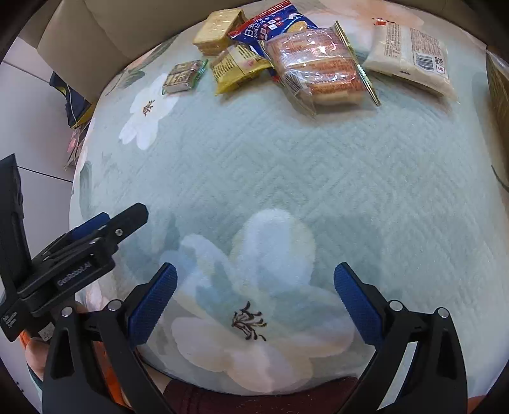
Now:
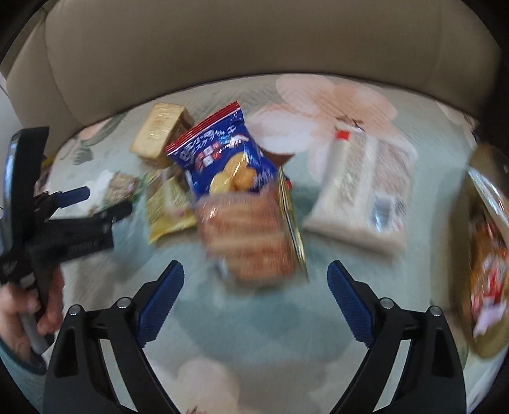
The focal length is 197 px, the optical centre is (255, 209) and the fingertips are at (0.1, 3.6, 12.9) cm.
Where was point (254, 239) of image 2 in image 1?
[325, 57]
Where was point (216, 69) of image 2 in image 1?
out of view
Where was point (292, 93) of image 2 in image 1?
[333, 3]
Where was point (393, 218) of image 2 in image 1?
[436, 66]
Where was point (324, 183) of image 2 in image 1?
[373, 46]
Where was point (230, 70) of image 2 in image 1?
out of view
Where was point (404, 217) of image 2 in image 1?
[445, 67]
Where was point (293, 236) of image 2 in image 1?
[358, 66]
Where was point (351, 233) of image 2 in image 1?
[404, 70]
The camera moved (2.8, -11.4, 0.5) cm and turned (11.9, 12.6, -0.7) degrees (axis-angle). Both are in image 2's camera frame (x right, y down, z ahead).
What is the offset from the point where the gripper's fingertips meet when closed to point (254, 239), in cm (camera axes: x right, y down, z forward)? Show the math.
In image 1: (325, 57)
Lens distortion: too large to triangulate
Depth by eye ≈ 13.9 cm
Right of the camera = (x - centre x) × depth / focal length = (254 - 255) × 13.9 / 197 = -0.1 cm
Down from the camera = (y - centre y) × depth / focal length = (239 - 209) × 13.9 / 197 = 2.1 cm
From the fingertips = (right, down, depth) - fingertips = (-0.1, 2.1, 13.9) - (0.1, 3.6, 12.9) = (-0.2, -1.5, 1.0) cm
Is that point where the fingertips would close? maybe
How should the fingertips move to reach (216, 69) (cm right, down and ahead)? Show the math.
In image 1: out of view, so can't triangulate
Depth by eye ≈ 22.2 cm
Right of the camera ≈ -5.5 cm
Down from the camera ≈ -19.8 cm
From the fingertips = (right, down, depth) - fingertips = (-5.5, -19.8, 22.2) - (0.1, 3.6, 12.9) = (-5.6, -23.4, 9.3) cm
Is that point where the fingertips would close? no
